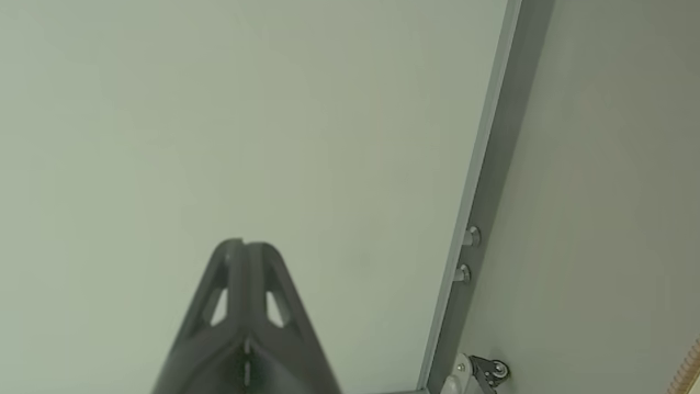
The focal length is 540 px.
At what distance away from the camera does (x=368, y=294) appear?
1.005 meters

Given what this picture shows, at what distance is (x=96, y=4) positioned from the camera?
0.635 metres

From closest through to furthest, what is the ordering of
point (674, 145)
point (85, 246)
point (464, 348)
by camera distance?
1. point (674, 145)
2. point (85, 246)
3. point (464, 348)

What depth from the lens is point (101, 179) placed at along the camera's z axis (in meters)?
0.752

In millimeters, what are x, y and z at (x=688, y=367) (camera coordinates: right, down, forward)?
(243, 125, 447)

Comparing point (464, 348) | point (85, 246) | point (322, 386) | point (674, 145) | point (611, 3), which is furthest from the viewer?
point (464, 348)

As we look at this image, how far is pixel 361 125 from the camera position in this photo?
32.42 inches

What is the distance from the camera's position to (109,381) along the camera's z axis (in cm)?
96.0

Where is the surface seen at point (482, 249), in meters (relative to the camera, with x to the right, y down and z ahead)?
(0.231, 0.096, 1.047)

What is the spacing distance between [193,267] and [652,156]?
0.636 metres

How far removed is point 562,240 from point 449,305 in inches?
13.09

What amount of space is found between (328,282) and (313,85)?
1.206 feet

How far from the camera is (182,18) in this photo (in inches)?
26.55

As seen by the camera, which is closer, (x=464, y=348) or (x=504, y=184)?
(x=504, y=184)

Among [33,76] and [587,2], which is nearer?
[33,76]

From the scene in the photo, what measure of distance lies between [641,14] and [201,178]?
579mm

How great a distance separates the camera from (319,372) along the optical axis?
0.250 feet

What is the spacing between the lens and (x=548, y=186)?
33.65 inches

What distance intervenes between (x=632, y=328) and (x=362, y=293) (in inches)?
16.35

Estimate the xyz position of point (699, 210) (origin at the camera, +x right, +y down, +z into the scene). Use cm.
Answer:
(34.6, 1.4, 62.6)

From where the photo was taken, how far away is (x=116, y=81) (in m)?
0.689

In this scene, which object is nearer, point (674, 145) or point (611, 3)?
point (674, 145)

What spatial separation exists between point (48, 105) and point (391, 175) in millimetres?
522
